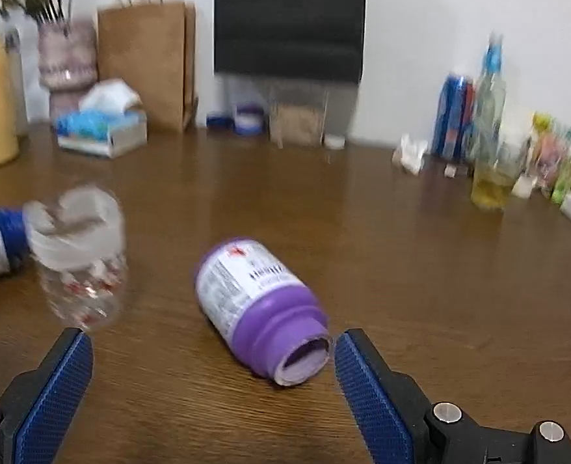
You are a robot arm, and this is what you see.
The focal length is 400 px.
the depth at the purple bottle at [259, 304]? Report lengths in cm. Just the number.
23.1
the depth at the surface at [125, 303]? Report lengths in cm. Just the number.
29.7
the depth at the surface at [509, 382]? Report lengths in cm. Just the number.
25.8
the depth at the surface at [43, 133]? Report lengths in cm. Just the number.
70.8
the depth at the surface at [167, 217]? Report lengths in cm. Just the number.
43.2
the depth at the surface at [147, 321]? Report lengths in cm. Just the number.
28.3
